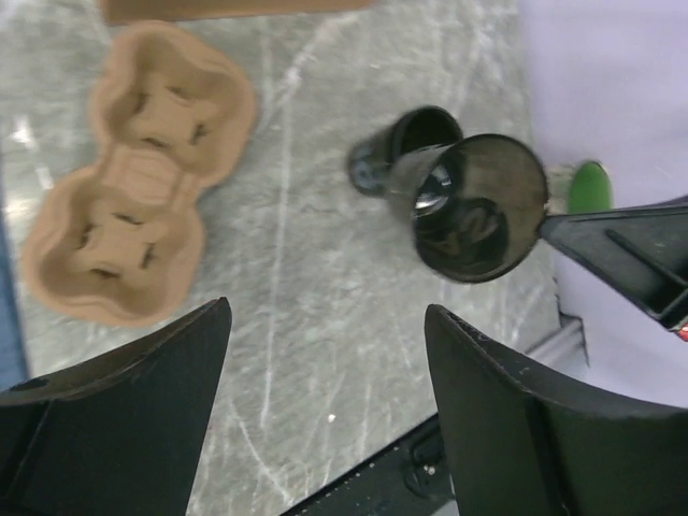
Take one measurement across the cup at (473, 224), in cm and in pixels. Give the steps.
True span ~ 8.5 cm
Edges: (455, 145), (487, 281)
Span in pixels = sqrt((487 - 455)**2 + (281 - 145)**2) = 140 px
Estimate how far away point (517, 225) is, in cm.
26.4
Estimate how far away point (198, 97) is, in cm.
34.3
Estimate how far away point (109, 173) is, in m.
0.288
